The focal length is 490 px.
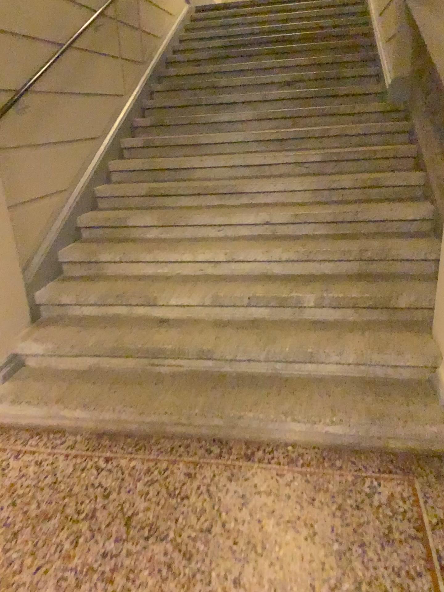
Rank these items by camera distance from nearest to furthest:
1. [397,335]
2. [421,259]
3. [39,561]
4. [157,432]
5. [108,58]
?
[39,561] < [157,432] < [397,335] < [421,259] < [108,58]

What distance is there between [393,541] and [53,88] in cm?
312

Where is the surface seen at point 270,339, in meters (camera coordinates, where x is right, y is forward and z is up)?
(0.25, 2.44, -0.25)

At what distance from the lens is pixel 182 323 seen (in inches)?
104

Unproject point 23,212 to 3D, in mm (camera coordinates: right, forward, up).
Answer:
(-1156, 2865, 448)

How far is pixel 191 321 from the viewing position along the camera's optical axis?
2645 millimetres

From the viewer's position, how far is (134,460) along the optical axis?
6.98ft

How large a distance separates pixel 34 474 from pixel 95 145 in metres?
2.53

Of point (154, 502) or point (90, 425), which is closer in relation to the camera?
point (154, 502)

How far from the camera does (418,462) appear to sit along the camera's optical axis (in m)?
2.01

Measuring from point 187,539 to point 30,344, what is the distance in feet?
4.74

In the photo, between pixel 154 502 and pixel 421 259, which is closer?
pixel 154 502

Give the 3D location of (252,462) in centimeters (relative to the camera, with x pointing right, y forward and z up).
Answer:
(13, 208, -73)

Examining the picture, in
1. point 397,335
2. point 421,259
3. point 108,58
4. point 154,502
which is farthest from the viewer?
point 108,58

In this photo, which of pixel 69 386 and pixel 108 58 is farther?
pixel 108 58

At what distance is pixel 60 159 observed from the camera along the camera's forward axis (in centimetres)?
326

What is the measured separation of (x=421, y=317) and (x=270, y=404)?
93 centimetres

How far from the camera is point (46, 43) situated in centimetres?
309

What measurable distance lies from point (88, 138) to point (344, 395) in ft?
8.71

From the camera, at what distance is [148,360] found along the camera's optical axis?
254 cm

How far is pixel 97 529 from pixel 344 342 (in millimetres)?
1350

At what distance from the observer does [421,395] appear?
217cm

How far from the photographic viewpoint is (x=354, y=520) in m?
1.75
